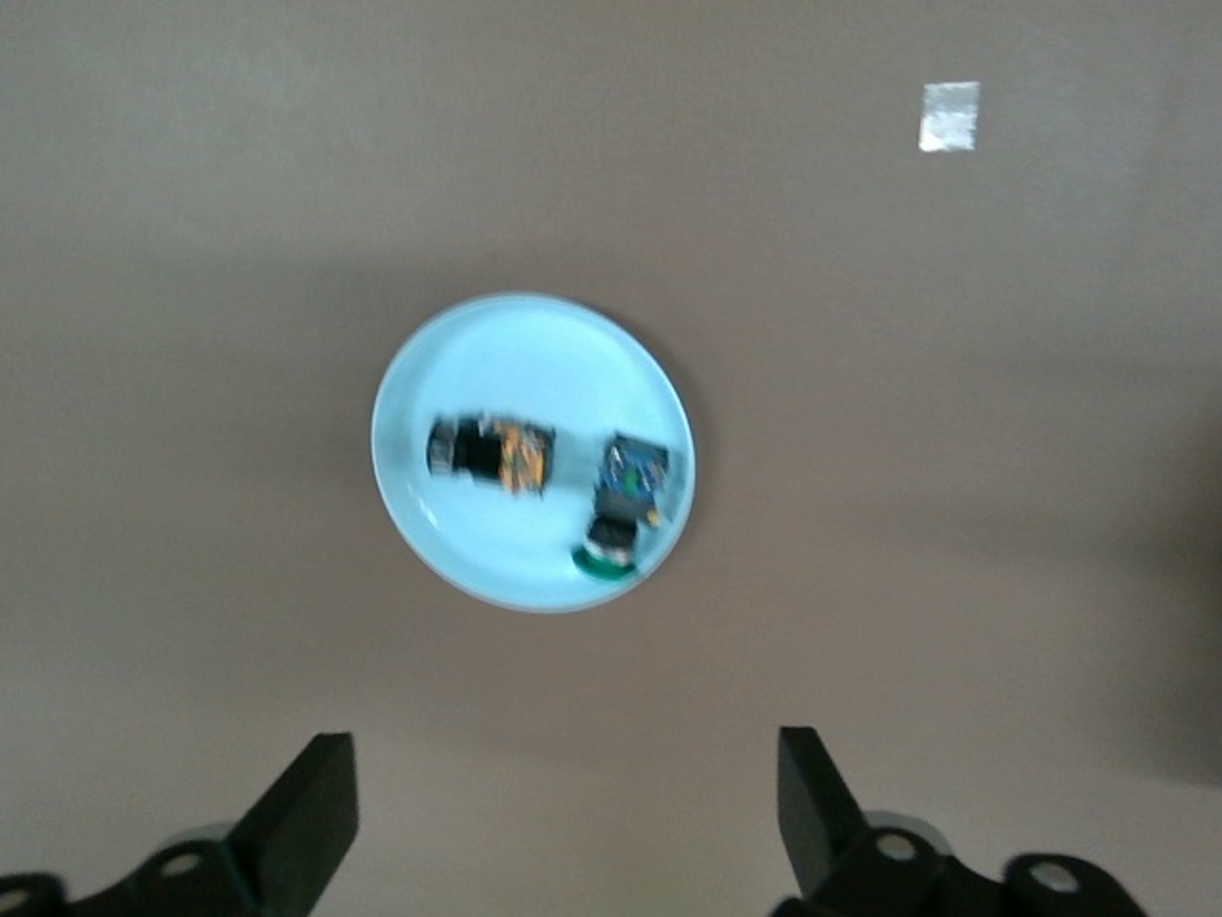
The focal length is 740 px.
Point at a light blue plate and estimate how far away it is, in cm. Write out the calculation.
Location: (531, 358)
Endpoints: (373, 452), (694, 452)
Span in the image = 694 - 373 = 321 px
Actual span ≈ 18.3 cm
Distance from the camera = focal length × actual span / span in the image = 740 × 18.3 / 321 = 42.2 cm
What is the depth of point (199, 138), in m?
0.395
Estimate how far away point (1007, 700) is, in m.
0.445
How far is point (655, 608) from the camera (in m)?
0.455
